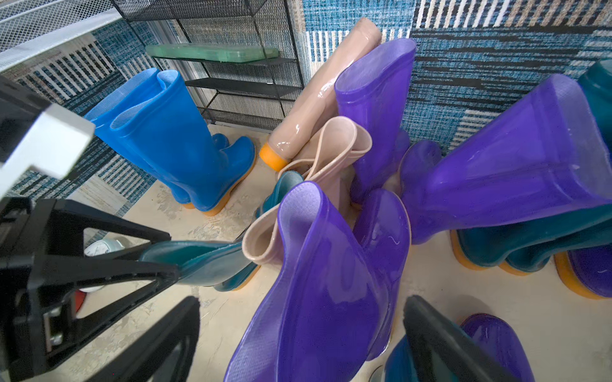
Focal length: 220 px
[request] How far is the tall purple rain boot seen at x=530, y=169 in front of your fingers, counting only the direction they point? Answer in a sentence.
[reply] The approach depth from the fingertips to the tall purple rain boot seen at x=530, y=169 is about 14.1 cm.
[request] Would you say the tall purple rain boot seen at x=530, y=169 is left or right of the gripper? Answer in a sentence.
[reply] With respect to the fingers, the tall purple rain boot seen at x=530, y=169 is located on the right.
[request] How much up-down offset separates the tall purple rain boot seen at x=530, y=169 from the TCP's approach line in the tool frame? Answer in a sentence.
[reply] For the arm to point straight at the tall purple rain boot seen at x=530, y=169, its up/down shift in the gripper's own frame is 0.8 cm up.
